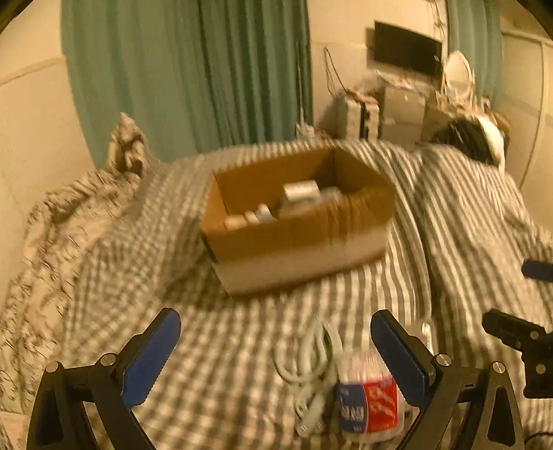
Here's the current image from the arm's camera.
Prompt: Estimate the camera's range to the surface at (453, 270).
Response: It's roughly 23.8 centimetres from the lens.

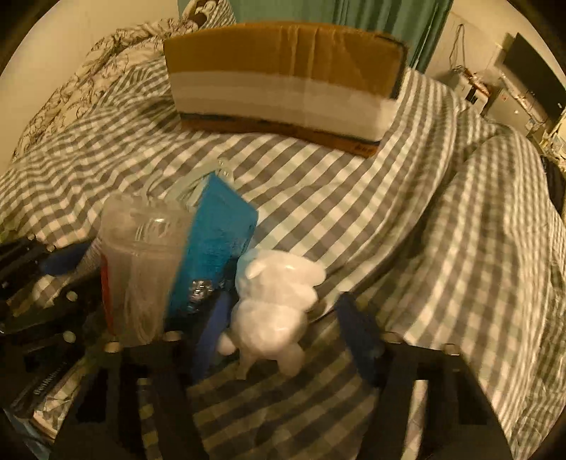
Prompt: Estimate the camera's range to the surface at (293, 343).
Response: It's roughly 10.1 centimetres from the lens.

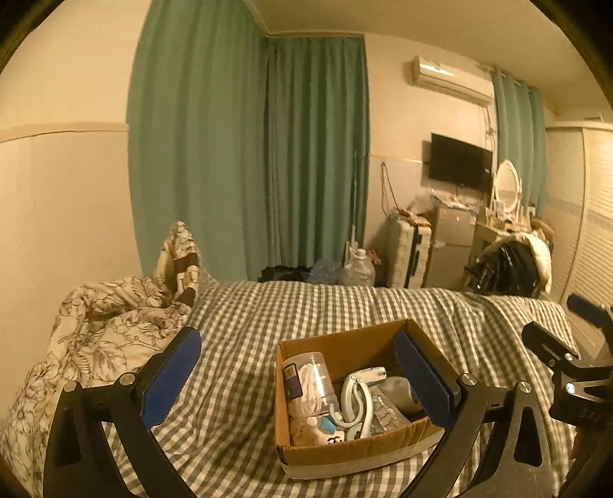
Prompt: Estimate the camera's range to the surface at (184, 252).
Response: It's roughly 48.4 centimetres from the lens.

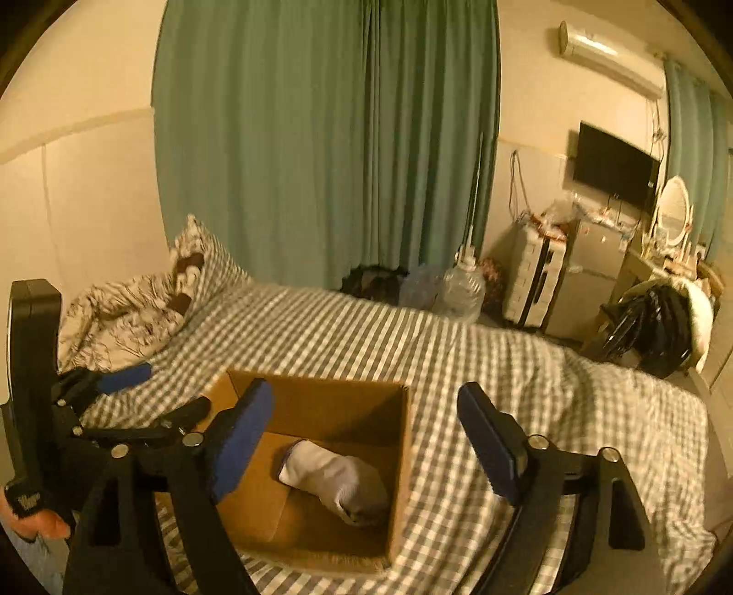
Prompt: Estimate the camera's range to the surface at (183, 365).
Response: It's roughly 41.4 centimetres from the lens.

